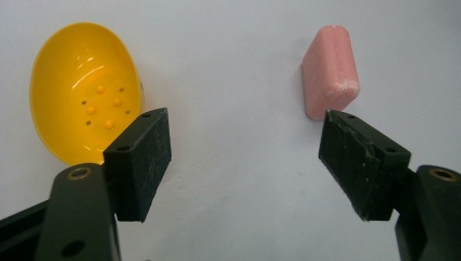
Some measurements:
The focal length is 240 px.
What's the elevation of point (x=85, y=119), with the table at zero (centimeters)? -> 2.3
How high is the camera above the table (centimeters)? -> 20.2
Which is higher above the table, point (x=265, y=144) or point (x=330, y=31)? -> point (x=330, y=31)
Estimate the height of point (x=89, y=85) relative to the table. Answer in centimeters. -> 2.5
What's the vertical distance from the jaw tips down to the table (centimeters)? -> 10.6
